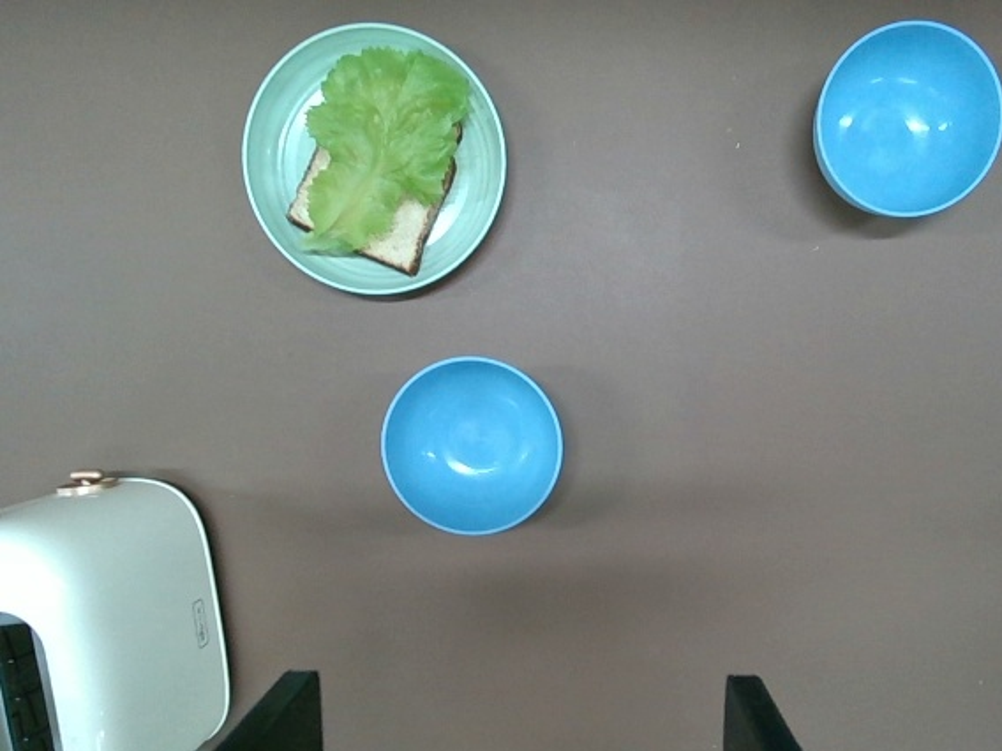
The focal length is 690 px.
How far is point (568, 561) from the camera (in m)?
0.57
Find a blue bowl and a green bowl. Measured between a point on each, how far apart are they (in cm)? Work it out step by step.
Blue bowl: at (911, 101), depth ≈ 52.2 cm
Green bowl: at (276, 140), depth ≈ 52.5 cm
Gap in the image plane ≈ 49.1 cm
Depth gap = 52.5 - 52.2 = 0.3 cm
Straight-line distance = sqrt(gap in the image plane^2 + depth gap^2) = sqrt(49.1^2 + 0.3^2) = 49.1 cm
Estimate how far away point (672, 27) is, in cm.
52.6
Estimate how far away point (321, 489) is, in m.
0.57
